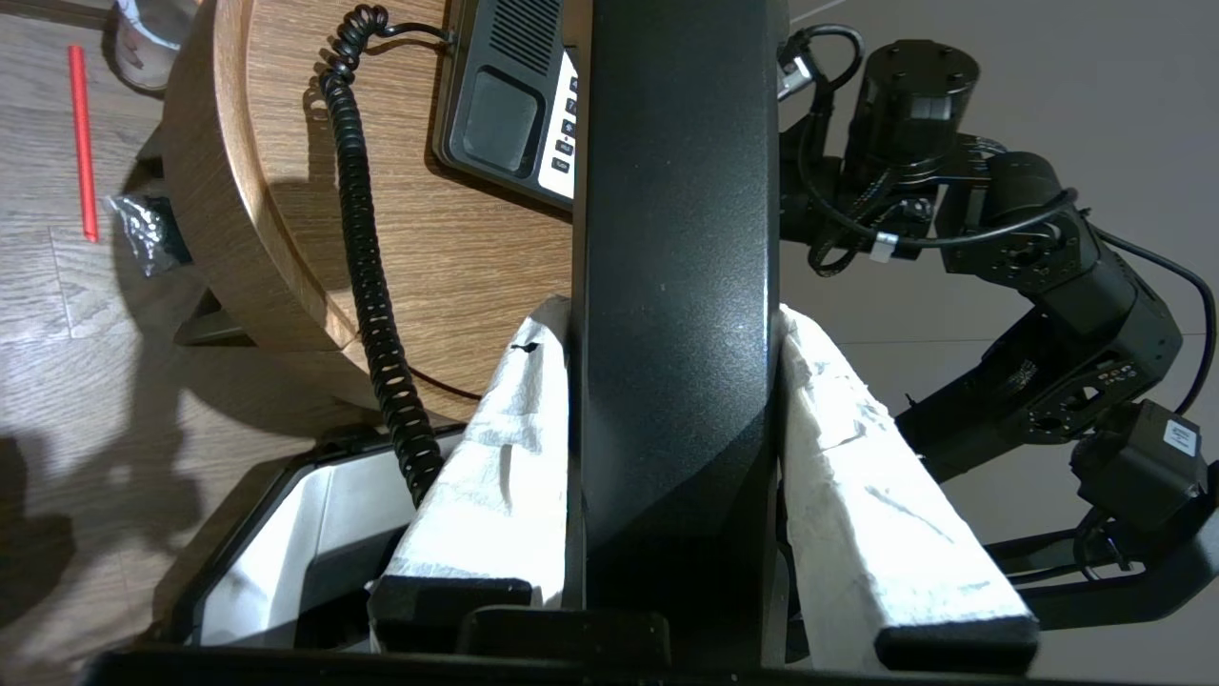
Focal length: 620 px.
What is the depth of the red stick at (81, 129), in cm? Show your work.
Real size ≈ 24.2 cm
Opposite edges: (75, 45), (91, 242)
Size in the image = √((91 − 75)² + (242 − 45)²) = 198 px
Distance = focal length × real size / size in the image = 620 × 24.2 / 198 = 75.8 cm
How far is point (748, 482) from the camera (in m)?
0.091
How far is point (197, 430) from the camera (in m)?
0.823
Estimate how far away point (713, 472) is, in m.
0.092
